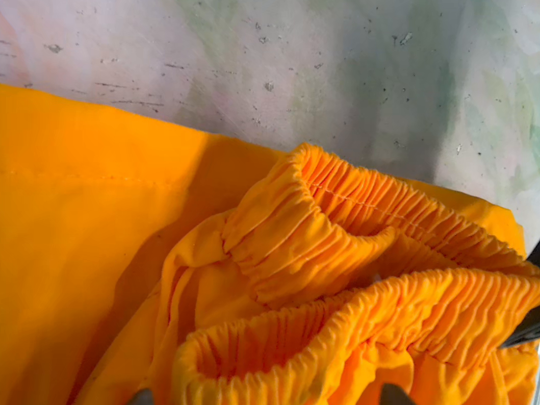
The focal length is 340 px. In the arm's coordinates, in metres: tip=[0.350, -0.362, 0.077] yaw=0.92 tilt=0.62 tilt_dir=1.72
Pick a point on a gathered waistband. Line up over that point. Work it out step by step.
Gathered waistband: at (371, 308)
Spot straight below the gripper: (259, 392)
Offset right in the image: about 0.043 m
Offset up in the image: about 0.015 m
Image right, in the arm's axes = (cos(yaw), sin(yaw)) = (cos(0.92), sin(0.92)) = (0.606, 0.796)
Image up, in the arm's axes = (-sin(yaw), cos(yaw)) = (-0.796, 0.606)
Move = offset right * image right + offset up * image up = 0.043 * (0.606, 0.796) + 0.015 * (-0.796, 0.606) = (0.014, 0.043) m
Target = tip + move = (0.350, -0.362) + (0.014, 0.043) = (0.364, -0.319) m
Distance to move = sqrt(0.014^2 + 0.043^2) = 0.045 m
Lined up before the move (within 0.02 m)? 0.045 >= 0.02, so no
